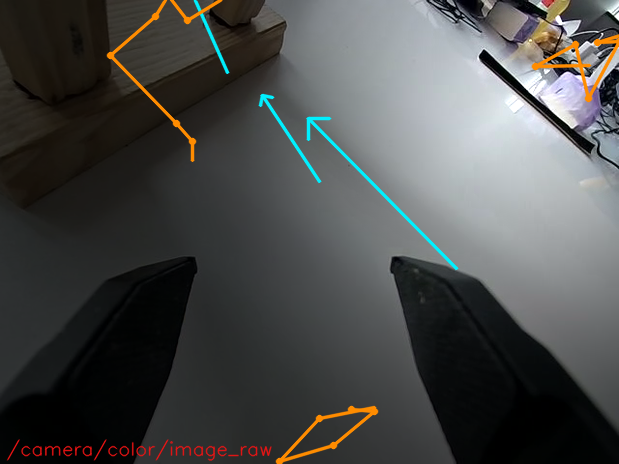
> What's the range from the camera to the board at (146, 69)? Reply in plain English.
The board at (146, 69) sits 14.5 cm from the camera.
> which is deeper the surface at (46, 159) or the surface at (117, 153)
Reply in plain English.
Of the surface at (46, 159) and the surface at (117, 153), the one with the larger depth is the surface at (117, 153).
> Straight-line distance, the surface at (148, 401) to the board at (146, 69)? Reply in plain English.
As the crow flies, the surface at (148, 401) to the board at (146, 69) is 15.1 cm.
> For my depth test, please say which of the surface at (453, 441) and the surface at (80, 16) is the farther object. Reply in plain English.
Given the surface at (453, 441) and the surface at (80, 16), the farther one from the lens is the surface at (80, 16).
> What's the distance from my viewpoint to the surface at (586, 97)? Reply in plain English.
The depth of the surface at (586, 97) is 53.4 cm.
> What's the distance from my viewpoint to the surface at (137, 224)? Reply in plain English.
From where the picture was taken, the surface at (137, 224) is about 13.6 cm away.
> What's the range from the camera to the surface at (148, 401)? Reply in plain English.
The camera sees the surface at (148, 401) at a depth of 7.2 cm.
